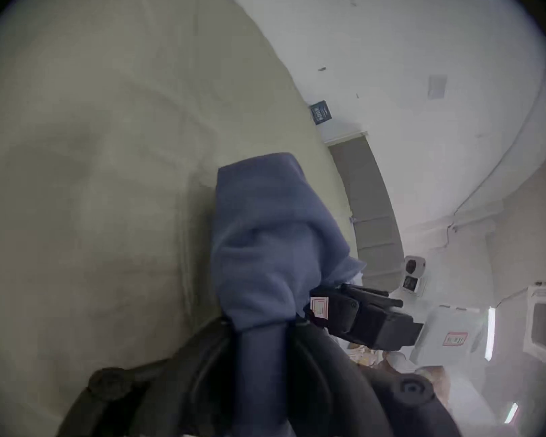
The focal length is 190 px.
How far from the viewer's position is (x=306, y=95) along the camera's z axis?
1014 mm

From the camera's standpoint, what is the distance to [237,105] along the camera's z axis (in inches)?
7.63

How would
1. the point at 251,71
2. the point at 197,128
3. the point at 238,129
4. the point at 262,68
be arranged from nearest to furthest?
the point at 197,128 → the point at 238,129 → the point at 251,71 → the point at 262,68

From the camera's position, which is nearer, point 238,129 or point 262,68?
point 238,129

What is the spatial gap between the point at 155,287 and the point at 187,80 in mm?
154

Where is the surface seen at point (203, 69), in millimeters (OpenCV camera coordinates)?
(-65, -145, 141)

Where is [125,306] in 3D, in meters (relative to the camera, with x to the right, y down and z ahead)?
(-0.063, 0.036, 0.059)

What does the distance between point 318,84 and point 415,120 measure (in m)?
0.876

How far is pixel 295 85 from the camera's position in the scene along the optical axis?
945mm

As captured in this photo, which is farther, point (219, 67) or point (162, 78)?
point (219, 67)

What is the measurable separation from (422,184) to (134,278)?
199.0cm

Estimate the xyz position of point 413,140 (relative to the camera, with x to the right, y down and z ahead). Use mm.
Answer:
(1256, -719, 1330)

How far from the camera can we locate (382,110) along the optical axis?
108.4cm

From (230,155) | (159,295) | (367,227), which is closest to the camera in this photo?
(159,295)

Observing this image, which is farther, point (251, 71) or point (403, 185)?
point (403, 185)

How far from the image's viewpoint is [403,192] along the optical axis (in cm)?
147.0

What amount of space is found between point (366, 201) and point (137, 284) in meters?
1.194

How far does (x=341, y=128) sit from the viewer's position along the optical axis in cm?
127.5

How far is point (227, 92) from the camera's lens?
17.7 centimetres

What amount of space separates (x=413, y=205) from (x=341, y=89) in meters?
1.150

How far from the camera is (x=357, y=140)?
1.250m

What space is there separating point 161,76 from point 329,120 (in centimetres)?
134.2

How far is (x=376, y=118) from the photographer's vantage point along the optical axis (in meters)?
1.169
